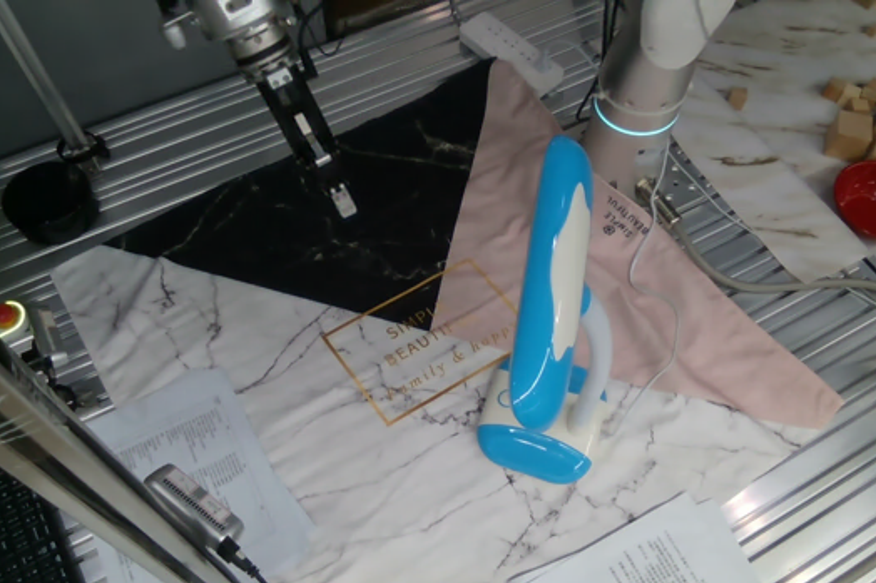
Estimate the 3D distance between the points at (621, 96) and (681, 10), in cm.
16.6
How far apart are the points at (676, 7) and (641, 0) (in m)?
0.042
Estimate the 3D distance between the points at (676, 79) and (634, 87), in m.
0.054
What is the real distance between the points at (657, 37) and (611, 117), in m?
0.170
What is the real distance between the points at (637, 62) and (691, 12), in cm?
10.0
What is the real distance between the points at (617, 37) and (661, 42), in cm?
8.2
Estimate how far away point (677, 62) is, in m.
0.994
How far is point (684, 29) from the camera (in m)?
0.939
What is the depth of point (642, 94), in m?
1.041
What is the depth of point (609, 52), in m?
1.051
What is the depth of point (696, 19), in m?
0.930
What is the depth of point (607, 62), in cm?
105.8
